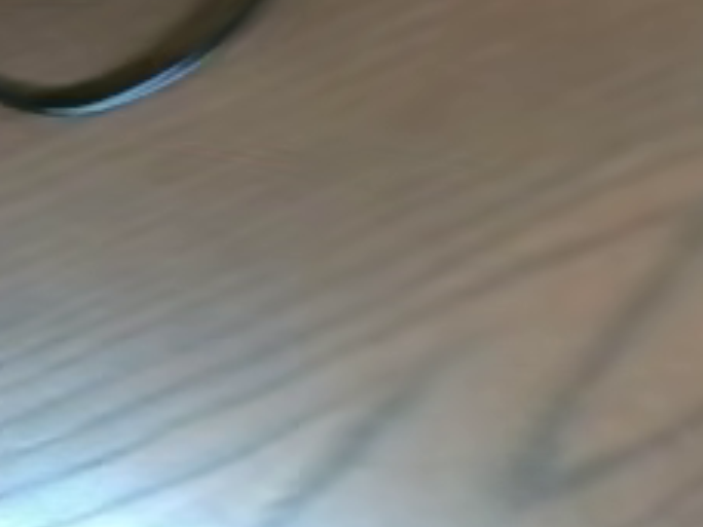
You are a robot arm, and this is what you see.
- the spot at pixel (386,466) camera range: 10 in.
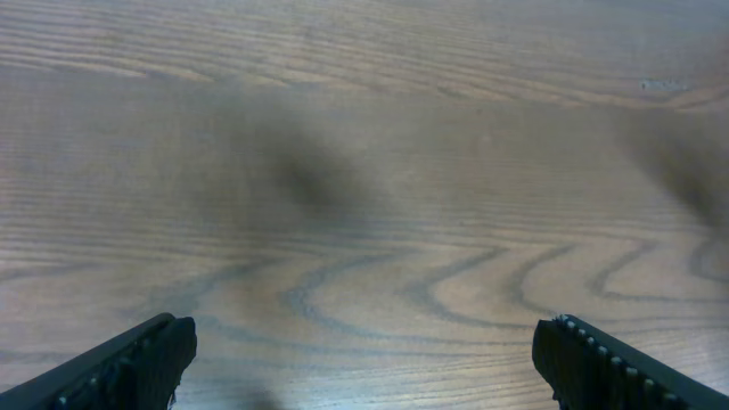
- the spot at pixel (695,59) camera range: 22 in.
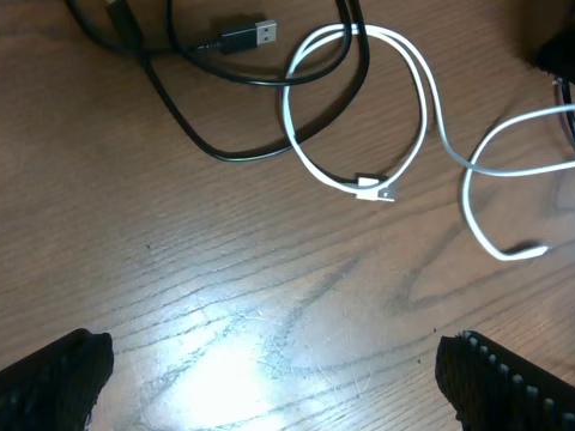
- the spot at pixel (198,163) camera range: 9 in.
